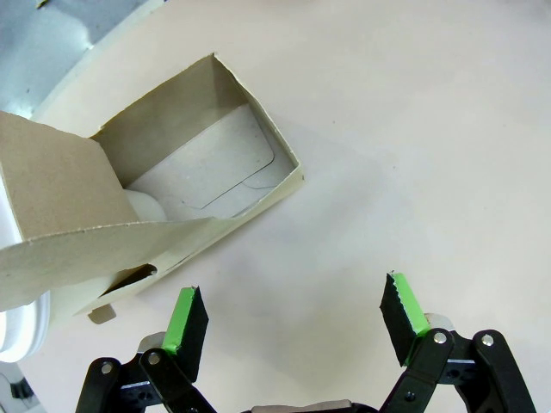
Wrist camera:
I'd like the distance from the camera to the carrier seen at (164, 129).
A: 21.7 centimetres
B: 4.4 centimetres
C: 7.5 centimetres
D: 12.7 centimetres
Answer: A
I'd like the distance from the camera to pixel (257, 127).
A: 36.5 centimetres
B: 24.9 centimetres
Answer: B
I'd like the distance from the camera to pixel (406, 242).
A: 15.6 centimetres
B: 22.6 centimetres
Answer: B
I'd like the distance from the camera to pixel (490, 257).
A: 35.7 centimetres
B: 59.3 centimetres
C: 21.4 centimetres
Answer: C
I'd like the distance from the camera to pixel (491, 180).
A: 11.3 centimetres
B: 42.0 centimetres
C: 21.8 centimetres
D: 5.9 centimetres
Answer: C
I'd like the distance from the camera to pixel (522, 216).
A: 21.1 centimetres
B: 31.1 centimetres
C: 45.8 centimetres
D: 14.4 centimetres
Answer: A
Tell me how far into the scene pixel (246, 373) sits, measured from the camera.
A: 41.3 centimetres
B: 23.7 centimetres
Answer: B
